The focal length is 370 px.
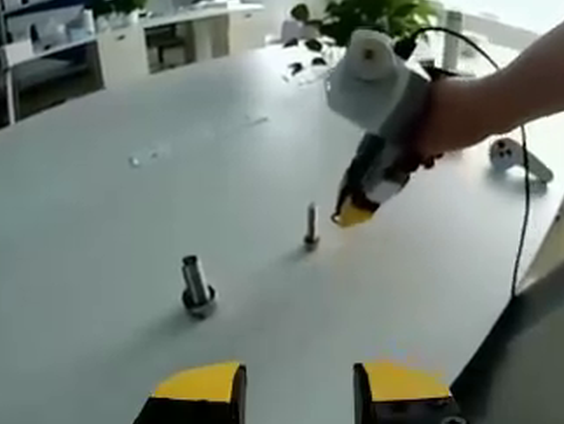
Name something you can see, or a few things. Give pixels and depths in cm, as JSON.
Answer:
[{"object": "potted plant", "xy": [372, 4], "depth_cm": 83.7}, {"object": "round white table", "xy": [93, 231], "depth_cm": 45.9}, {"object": "thin stud", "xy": [313, 229], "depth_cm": 40.8}, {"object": "thick bolt", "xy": [198, 287], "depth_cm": 33.2}]

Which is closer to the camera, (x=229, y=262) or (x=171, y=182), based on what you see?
(x=229, y=262)

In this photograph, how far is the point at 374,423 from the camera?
0.081 meters

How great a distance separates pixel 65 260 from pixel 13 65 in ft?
8.254

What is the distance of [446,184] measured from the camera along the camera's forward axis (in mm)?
529

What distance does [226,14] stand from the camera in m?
3.012

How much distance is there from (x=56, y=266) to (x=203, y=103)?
55.1 cm

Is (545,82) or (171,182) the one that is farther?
(171,182)

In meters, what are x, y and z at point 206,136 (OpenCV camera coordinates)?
(-0.142, -0.141, 0.681)

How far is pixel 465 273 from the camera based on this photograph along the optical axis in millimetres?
379

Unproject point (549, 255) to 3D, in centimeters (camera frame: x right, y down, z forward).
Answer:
(128.8, 22.1, 144.9)

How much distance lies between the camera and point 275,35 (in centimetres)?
358.3

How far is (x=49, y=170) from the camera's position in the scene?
0.612m

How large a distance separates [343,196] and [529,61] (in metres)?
0.218

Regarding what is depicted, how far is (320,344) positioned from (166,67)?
13.279 ft

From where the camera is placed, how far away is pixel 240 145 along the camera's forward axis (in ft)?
2.118

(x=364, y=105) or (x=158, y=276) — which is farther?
(x=158, y=276)

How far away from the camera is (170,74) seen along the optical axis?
1099mm
